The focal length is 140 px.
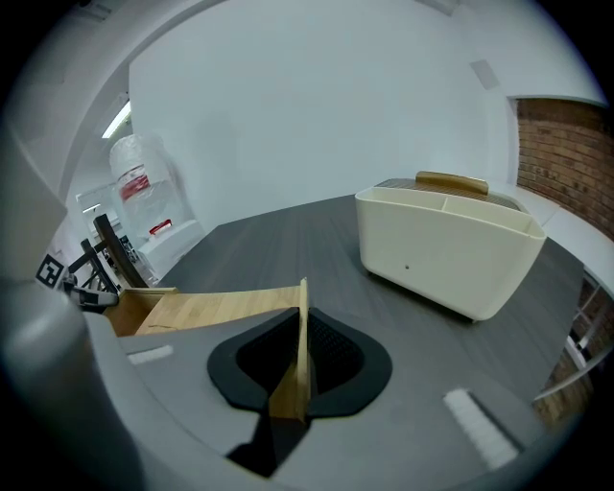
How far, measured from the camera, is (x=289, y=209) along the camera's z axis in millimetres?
633

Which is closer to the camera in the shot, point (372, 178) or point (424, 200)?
point (424, 200)

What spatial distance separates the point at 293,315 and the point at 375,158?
0.69m

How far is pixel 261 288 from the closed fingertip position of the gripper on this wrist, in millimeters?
165

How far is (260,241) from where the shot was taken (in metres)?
0.42

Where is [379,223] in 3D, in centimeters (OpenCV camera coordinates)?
(7.6, -1.8, 14.6)

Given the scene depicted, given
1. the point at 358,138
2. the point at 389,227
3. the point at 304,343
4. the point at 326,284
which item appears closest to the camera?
the point at 304,343

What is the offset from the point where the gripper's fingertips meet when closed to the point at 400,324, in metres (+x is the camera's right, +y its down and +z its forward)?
(0.112, 0.042, 0.030)

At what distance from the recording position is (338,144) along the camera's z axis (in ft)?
1.75

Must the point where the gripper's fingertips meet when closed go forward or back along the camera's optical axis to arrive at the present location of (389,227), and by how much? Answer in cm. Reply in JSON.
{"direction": "forward", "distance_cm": 3.1}

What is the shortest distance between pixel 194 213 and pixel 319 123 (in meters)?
0.75

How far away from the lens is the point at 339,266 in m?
0.25

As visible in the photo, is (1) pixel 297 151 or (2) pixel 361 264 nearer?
(2) pixel 361 264

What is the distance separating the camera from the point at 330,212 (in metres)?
0.49

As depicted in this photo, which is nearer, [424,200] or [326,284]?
[424,200]

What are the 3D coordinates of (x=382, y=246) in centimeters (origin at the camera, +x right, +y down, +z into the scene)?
(8.6, 0.7, 15.8)

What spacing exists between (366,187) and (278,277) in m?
0.57

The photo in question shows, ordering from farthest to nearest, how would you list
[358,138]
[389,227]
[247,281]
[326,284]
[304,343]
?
[358,138], [247,281], [326,284], [389,227], [304,343]

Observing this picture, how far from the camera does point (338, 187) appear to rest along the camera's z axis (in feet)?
2.04

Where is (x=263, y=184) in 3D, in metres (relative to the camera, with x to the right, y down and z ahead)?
(-0.198, -0.252, 0.612)

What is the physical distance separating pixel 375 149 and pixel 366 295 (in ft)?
2.05

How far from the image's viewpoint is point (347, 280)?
22.0cm

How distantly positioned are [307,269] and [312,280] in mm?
30

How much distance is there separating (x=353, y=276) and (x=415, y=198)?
144 millimetres

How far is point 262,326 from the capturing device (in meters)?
0.08

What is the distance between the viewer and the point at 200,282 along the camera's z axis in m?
0.30

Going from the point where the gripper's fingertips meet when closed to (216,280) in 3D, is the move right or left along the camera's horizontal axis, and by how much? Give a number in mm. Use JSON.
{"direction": "left", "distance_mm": 201}
